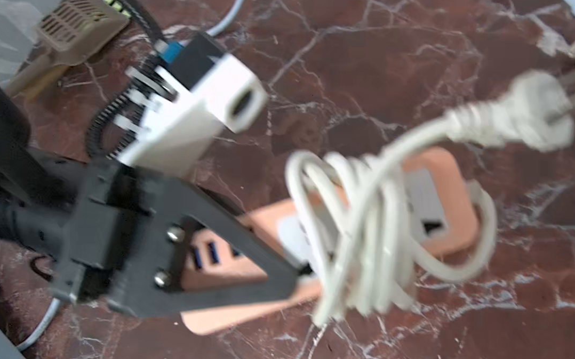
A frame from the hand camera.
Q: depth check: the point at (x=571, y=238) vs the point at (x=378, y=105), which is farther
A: The point at (x=378, y=105).
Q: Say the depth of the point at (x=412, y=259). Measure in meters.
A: 0.161 m.
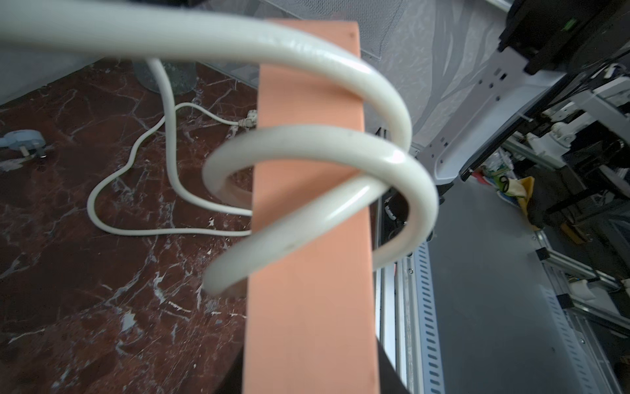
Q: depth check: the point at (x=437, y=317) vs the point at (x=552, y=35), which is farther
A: The point at (x=437, y=317).
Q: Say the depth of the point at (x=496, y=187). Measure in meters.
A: 0.753 m.
